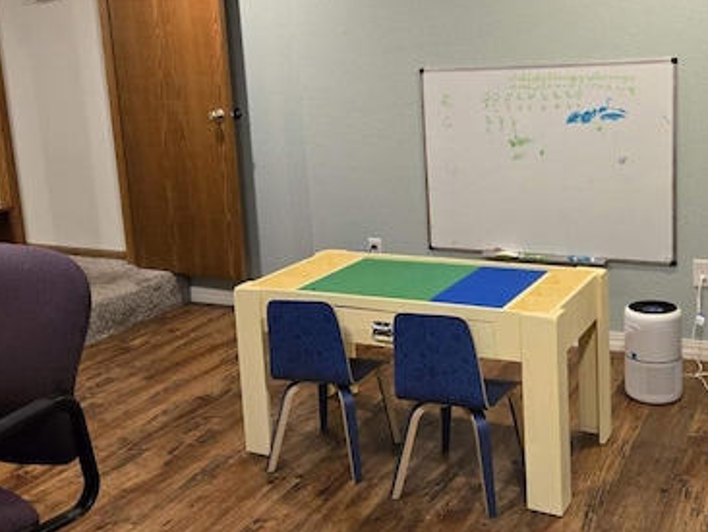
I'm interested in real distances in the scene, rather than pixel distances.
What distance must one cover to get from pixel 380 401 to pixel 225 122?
1877 millimetres

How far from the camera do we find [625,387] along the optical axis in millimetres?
3413

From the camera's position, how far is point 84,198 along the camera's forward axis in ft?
17.9

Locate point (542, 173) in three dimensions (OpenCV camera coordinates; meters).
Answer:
(0.88, -0.43, 3.86)

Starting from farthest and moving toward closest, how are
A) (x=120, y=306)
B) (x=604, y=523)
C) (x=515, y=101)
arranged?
(x=120, y=306)
(x=515, y=101)
(x=604, y=523)

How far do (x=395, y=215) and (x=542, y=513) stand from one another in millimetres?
2073

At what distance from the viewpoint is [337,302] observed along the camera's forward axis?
9.14ft

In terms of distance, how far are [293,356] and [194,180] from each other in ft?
7.23

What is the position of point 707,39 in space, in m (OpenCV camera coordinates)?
(1.47, -0.94, 3.37)

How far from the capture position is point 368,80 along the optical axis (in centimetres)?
426

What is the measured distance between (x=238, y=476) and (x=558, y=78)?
2.17 metres

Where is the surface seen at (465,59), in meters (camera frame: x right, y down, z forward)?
(0.53, -0.99, 3.96)

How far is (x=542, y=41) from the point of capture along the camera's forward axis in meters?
3.74

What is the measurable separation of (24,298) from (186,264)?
3.02m

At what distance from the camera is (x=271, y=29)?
4523mm

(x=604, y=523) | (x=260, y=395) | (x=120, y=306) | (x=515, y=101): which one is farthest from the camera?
(x=120, y=306)

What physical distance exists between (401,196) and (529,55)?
38.8 inches

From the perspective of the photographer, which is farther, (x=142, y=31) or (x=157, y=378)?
(x=142, y=31)

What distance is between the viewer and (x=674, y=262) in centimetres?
366

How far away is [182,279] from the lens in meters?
5.15

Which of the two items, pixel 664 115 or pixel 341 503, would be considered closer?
pixel 341 503

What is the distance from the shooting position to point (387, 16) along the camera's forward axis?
412cm
